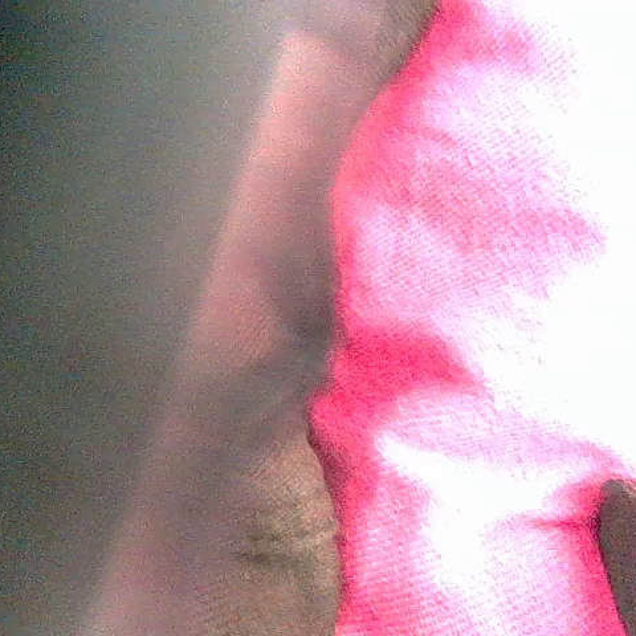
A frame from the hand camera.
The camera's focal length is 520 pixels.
At which pixel can you see a pink cloth, and how far away, in cm?
(441, 399), 10 cm
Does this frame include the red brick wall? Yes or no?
no
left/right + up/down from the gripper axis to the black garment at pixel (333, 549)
not in view
